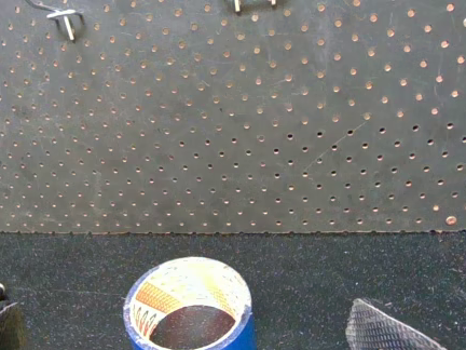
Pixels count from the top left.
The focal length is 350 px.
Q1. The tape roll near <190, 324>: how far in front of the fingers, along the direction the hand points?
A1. 13 centimetres

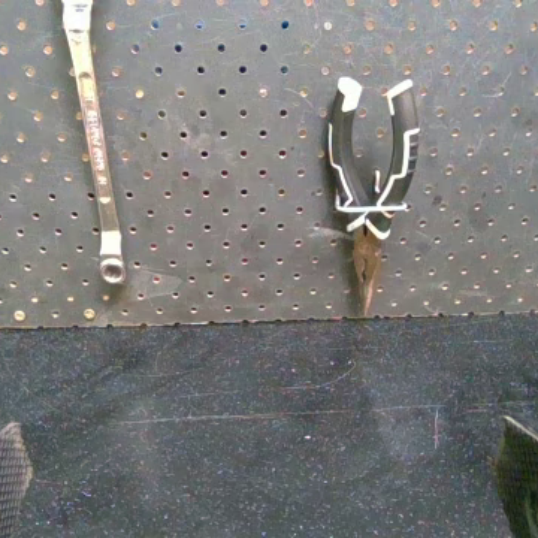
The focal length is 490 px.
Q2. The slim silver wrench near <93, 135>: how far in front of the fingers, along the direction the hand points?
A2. 23 centimetres

